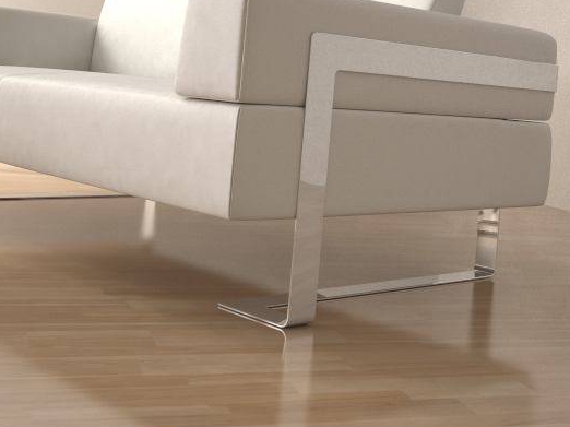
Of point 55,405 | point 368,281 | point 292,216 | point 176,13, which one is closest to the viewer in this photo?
point 55,405

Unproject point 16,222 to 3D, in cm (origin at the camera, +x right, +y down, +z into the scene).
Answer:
(-69, 1, 260)

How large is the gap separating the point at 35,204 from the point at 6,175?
76 cm

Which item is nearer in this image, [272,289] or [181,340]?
[181,340]

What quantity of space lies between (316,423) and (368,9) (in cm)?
77

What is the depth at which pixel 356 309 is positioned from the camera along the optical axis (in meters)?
1.85

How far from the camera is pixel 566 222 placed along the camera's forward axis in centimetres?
341

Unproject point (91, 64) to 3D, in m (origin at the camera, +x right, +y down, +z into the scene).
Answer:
(-0.62, -0.48, 3.09)

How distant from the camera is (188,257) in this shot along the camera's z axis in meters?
2.27

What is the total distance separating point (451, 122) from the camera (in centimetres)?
188

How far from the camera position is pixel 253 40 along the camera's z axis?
60.4 inches

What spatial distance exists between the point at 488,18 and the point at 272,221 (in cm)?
205

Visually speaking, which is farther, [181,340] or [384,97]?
[384,97]

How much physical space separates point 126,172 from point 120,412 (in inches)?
24.7

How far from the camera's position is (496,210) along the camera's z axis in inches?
88.6

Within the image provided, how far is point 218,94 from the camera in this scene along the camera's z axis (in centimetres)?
157

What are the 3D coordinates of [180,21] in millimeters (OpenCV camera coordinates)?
(-303, -550, 2745)

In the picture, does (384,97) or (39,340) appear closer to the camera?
(39,340)

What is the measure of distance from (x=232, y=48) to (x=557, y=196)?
8.56 ft

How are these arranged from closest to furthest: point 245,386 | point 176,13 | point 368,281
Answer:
point 245,386 < point 368,281 < point 176,13

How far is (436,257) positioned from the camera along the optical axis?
2.49 meters

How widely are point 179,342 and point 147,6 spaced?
1.59m

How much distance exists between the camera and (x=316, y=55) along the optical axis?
162cm
